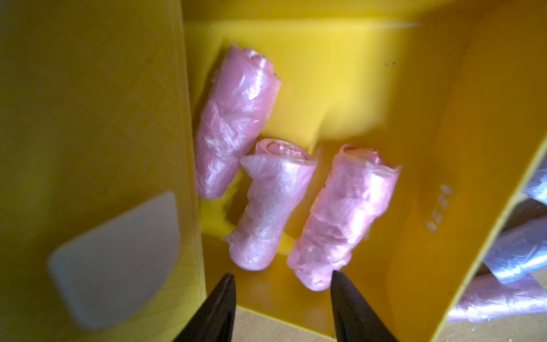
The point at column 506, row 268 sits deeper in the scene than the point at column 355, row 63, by 0.04 m.
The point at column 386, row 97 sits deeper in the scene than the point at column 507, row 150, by 0.05 m.
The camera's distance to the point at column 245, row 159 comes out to 0.14 m.
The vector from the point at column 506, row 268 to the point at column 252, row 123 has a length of 0.26 m.
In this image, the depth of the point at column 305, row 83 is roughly 0.15 m.
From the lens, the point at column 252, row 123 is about 0.14 m away.
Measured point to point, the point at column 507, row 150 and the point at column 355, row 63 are 0.09 m apart.
